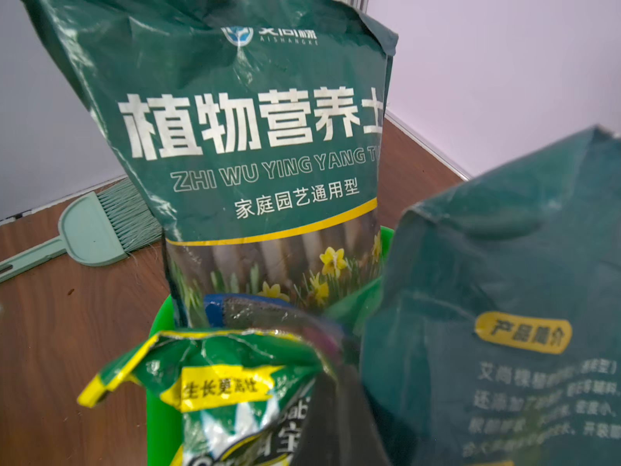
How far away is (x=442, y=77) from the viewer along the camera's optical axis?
44.1 cm

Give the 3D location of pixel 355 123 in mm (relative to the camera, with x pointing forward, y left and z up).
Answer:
(180, -32, 71)

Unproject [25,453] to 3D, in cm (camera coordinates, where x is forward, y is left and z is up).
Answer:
(24.5, 25.6, -18.5)

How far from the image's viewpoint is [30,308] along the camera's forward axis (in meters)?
0.311

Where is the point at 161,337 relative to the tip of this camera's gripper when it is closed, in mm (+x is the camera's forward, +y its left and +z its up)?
(20, 72, 10)

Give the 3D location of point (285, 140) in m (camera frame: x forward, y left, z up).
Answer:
(0.167, 0.015, 0.055)

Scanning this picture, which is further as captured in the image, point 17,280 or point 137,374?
point 17,280

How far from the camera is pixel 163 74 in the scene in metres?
0.140

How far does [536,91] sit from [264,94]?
403mm

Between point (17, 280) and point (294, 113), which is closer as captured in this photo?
point (294, 113)

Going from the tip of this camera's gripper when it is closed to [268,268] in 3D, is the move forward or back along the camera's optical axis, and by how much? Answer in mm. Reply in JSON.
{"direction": "forward", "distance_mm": 78}

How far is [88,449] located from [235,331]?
26.4 centimetres

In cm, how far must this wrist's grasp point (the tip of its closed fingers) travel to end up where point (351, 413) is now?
2.8

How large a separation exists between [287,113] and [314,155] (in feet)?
0.096

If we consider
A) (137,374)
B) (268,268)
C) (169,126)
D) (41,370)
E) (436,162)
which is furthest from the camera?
(436,162)

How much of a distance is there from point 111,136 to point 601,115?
501 millimetres

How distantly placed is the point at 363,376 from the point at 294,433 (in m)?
0.034

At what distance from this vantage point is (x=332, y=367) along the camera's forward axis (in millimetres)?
92

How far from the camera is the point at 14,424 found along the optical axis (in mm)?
256

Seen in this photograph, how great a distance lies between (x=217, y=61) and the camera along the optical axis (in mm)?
148

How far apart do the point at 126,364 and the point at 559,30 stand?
51.6 centimetres

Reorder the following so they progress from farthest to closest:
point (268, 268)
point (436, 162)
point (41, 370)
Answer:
point (436, 162)
point (41, 370)
point (268, 268)

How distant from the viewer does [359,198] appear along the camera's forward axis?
0.613 ft

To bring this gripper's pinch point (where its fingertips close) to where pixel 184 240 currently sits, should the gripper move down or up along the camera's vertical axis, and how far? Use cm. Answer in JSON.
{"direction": "up", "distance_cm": 4.7}

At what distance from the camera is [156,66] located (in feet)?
0.452

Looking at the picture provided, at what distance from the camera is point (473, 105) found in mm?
420
